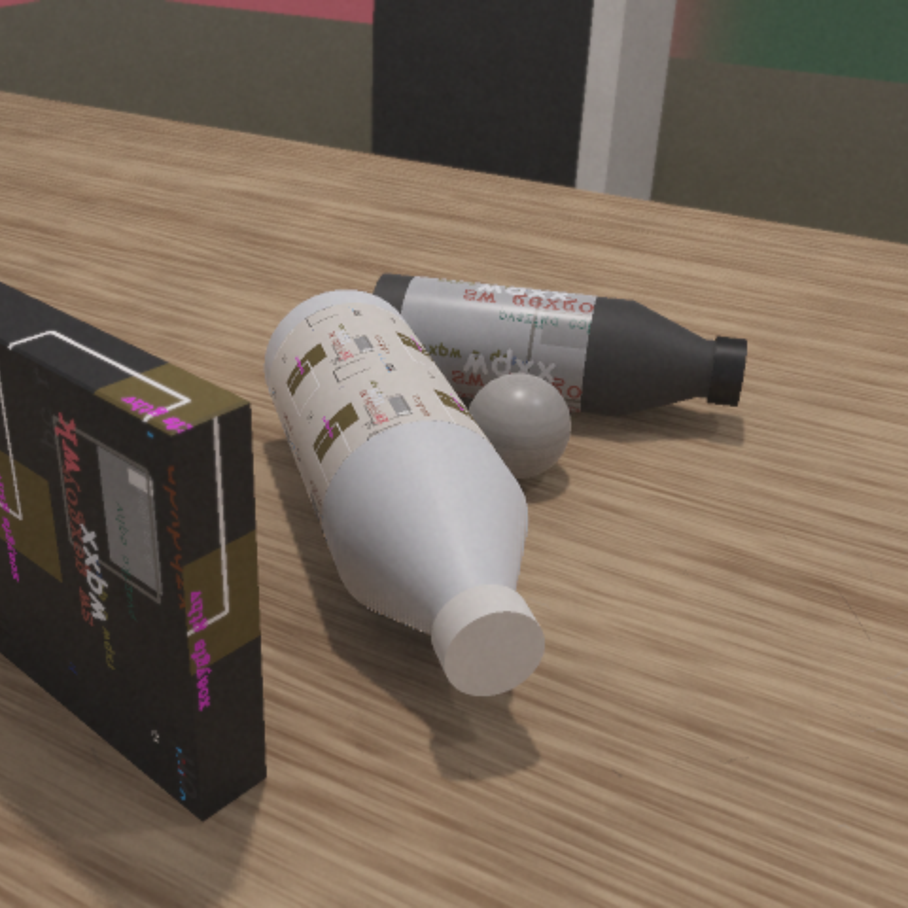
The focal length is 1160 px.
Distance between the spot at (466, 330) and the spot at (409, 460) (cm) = 16.3 centimeters
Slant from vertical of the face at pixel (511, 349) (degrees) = 20°
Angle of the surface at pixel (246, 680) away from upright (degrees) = 0°
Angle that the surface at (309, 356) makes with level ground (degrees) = 42°
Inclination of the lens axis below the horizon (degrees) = 29°
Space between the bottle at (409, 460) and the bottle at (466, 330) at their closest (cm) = 1.2 centimeters
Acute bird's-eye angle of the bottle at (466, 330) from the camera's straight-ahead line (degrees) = 80°
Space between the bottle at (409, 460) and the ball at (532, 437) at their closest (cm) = 1.0 centimeters
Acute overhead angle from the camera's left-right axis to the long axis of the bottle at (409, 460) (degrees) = 73°
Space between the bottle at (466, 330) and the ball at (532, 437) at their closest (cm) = 2.1 centimeters
